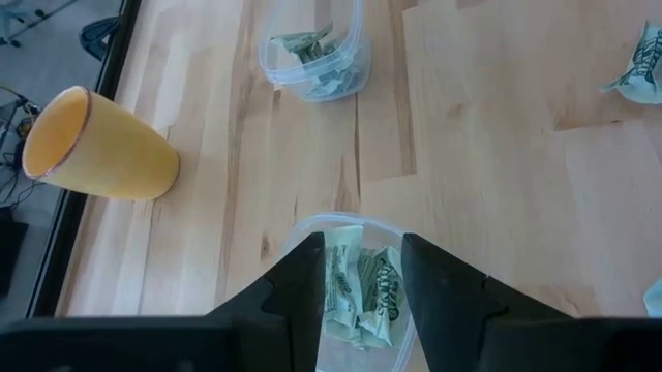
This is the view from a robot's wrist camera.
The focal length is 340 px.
> Would the gripper have to move left or right to meet the orange cup?
Left
> what sideways move puts the gripper in line with the pale green packet at <637, 84> (millimetres)?
Right by 161 mm
> In the direction the gripper is pointing, how far off is the pale green packet at <637, 84> (millimetres)?
About 100 mm
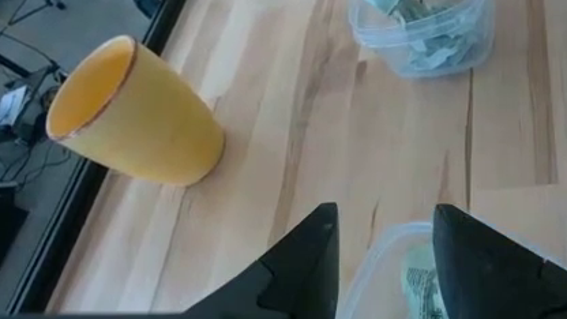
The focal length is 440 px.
> Would the gripper have to move left or right to meet the orange cup?
Left
> In the direction the gripper is pointing, how far off is the orange cup (millimetres)?
About 175 mm
